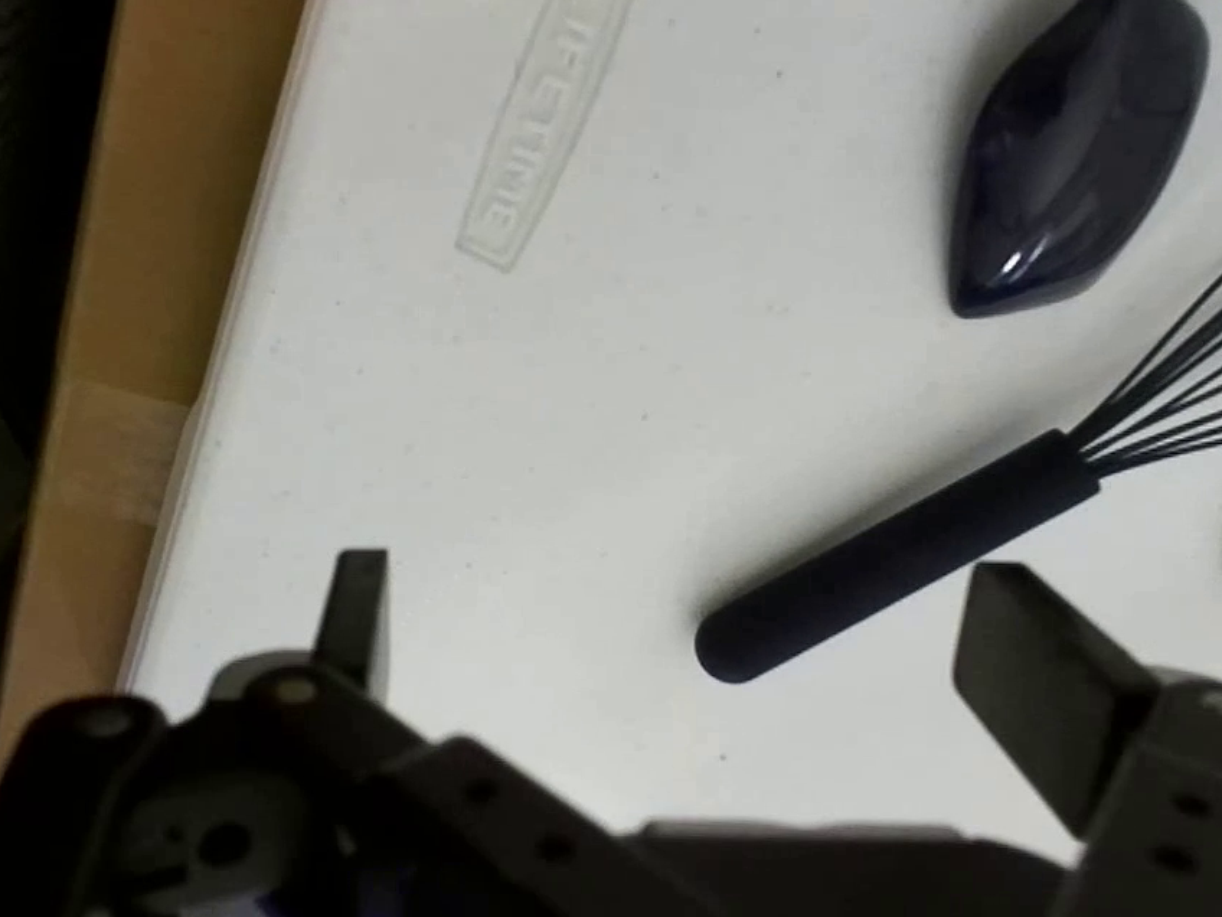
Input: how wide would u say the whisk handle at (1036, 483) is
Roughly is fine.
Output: 0.02 metres, roughly.
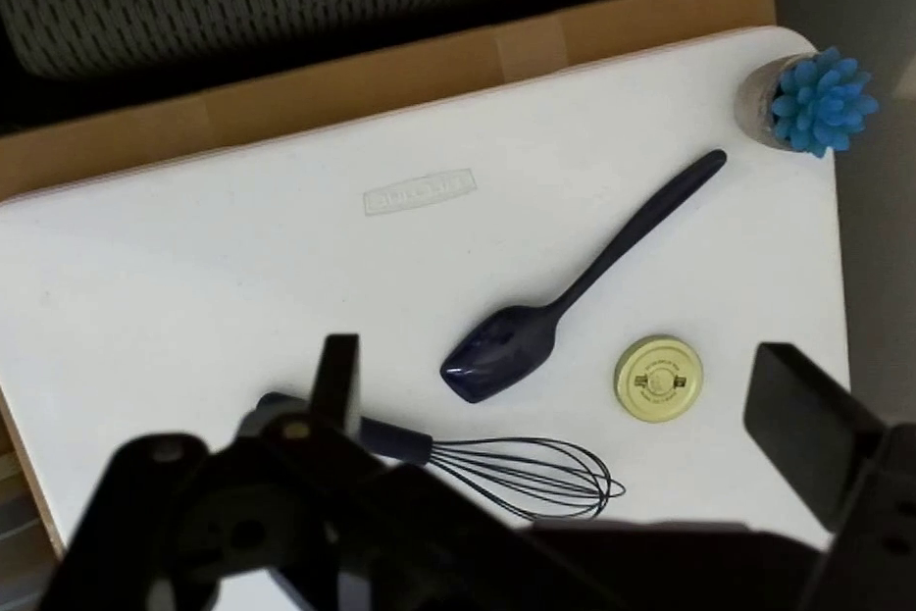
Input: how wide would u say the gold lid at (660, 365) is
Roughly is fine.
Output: 0.07 metres, roughly.
